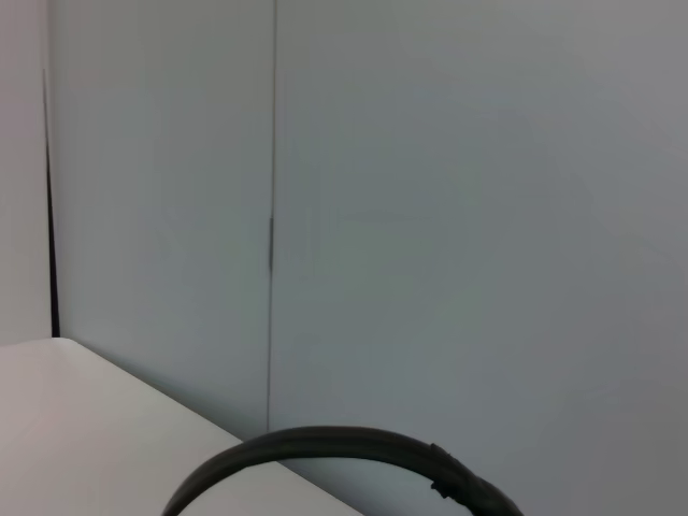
[request] Has the point at (10, 63) got more than 10 inches of space between it and the camera?
[reply] yes
[request] Has the point at (555, 74) got more than 10 inches of space between it and the camera?
[reply] yes
[request] Has the point at (387, 392) got more than 28 inches of space between it and the camera?
[reply] no
[request] Has the point at (574, 388) got more than 31 inches of space between it and the camera?
[reply] no
